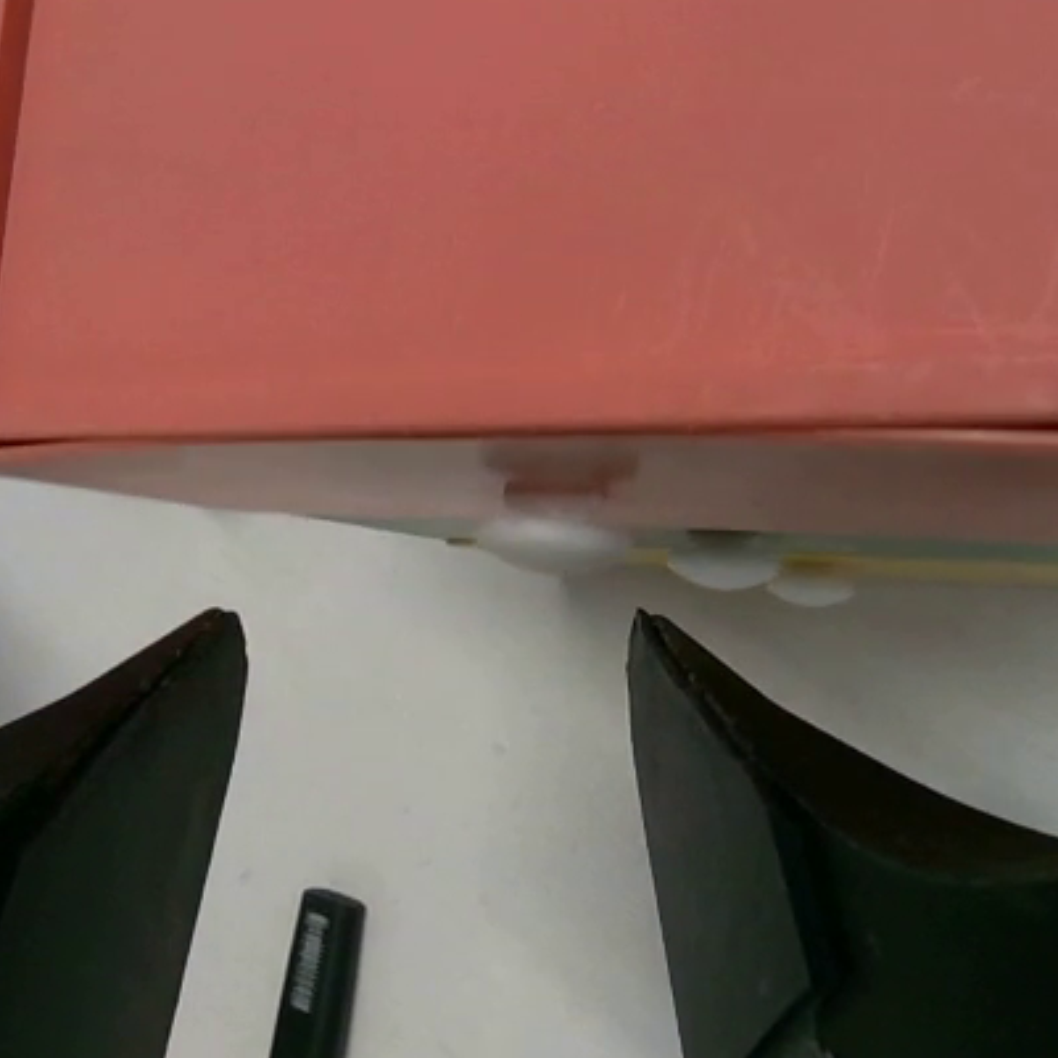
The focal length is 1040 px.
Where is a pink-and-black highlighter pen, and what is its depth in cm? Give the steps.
Pixel: (310, 1038)
Endpoints: (278, 1013), (346, 1024)
Apparent size = sqrt((346 - 278)^2 + (1024 - 1013)^2) = 69 px
Actual size: about 2.5 cm
Depth = focal length * actual size / apparent size = 1040 * 2.5 / 69 = 37.7 cm
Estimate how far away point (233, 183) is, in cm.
12.9
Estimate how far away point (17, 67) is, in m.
0.155
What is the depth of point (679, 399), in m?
0.095
